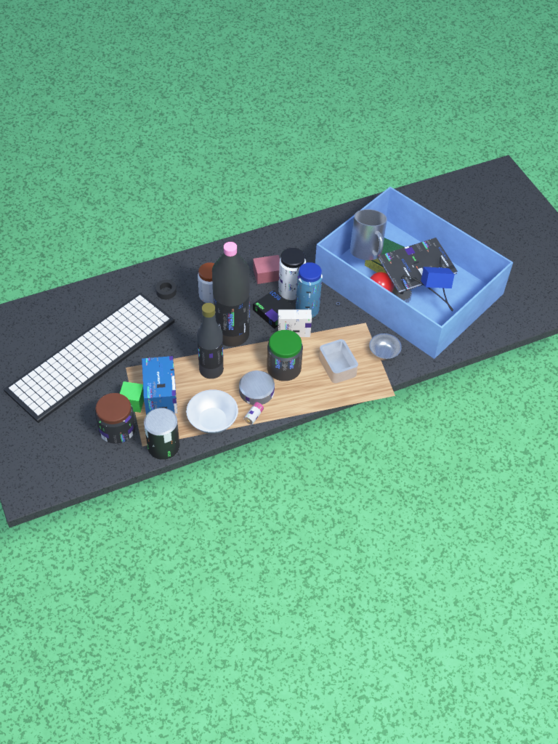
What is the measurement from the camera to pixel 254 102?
4.271 m

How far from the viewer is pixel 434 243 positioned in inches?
100.59

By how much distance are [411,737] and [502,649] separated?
0.375m

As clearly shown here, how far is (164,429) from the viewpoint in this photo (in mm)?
2178

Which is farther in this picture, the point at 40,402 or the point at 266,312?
the point at 266,312

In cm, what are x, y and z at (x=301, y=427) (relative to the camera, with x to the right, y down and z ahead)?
(7.3, 18.4, 326.0)

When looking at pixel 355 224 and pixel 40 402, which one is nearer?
pixel 40 402

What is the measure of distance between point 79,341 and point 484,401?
1.505m

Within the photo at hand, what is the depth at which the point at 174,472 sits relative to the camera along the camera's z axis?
3.144 meters

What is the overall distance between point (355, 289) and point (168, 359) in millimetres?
522

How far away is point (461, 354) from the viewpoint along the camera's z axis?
2.467 m

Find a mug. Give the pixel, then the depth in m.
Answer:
[368, 234], 2.480 m

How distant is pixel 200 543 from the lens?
2.997m

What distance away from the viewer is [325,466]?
317.2cm

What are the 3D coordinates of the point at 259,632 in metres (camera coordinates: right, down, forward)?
(-0.055, 0.748, 2.832)

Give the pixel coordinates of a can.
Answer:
(162,433)

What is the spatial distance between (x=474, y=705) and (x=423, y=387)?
1.086 metres

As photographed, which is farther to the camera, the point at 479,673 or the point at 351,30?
the point at 351,30

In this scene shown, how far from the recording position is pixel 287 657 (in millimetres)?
2789
